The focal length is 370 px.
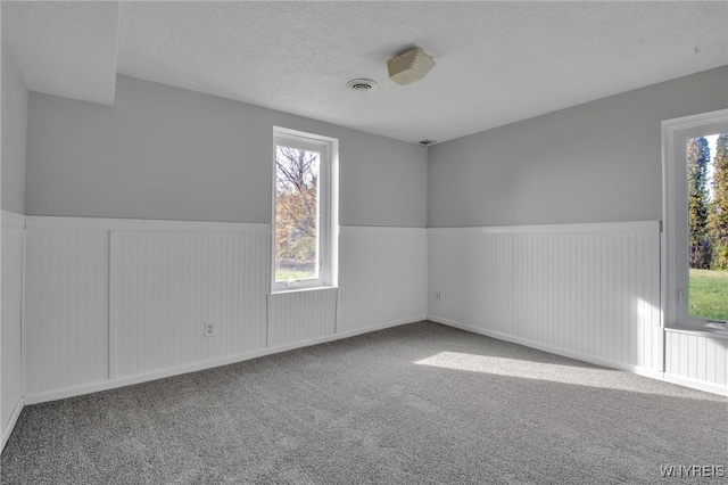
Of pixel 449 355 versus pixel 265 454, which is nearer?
pixel 265 454

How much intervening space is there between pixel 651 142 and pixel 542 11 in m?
1.70

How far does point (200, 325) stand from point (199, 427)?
3.60 feet

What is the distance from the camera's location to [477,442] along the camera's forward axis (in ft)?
6.55

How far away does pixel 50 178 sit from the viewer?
2.51 m

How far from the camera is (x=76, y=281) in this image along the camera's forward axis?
2545mm

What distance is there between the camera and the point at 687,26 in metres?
2.14

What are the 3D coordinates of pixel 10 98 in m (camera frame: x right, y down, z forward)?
(-1.95, -0.80, 2.03)

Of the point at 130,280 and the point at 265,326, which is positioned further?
the point at 265,326

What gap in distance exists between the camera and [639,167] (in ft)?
9.90

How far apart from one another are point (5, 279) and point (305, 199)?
94.9 inches

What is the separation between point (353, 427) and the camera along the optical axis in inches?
84.1

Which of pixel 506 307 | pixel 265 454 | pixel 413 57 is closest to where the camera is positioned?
pixel 265 454

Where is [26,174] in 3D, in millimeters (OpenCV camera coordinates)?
(-2227, -447, 2424)

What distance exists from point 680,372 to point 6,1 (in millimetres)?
4599

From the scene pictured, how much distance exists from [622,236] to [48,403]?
14.5ft

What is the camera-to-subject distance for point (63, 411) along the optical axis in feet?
7.54

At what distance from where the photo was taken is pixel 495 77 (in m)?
2.83

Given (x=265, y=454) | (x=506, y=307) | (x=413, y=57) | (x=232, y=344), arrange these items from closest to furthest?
(x=265, y=454) < (x=413, y=57) < (x=232, y=344) < (x=506, y=307)

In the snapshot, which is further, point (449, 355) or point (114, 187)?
point (449, 355)

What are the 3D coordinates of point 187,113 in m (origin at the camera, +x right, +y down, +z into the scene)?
(-1.46, -1.07, 3.03)

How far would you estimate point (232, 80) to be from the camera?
2850 millimetres

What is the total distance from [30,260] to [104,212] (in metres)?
0.52
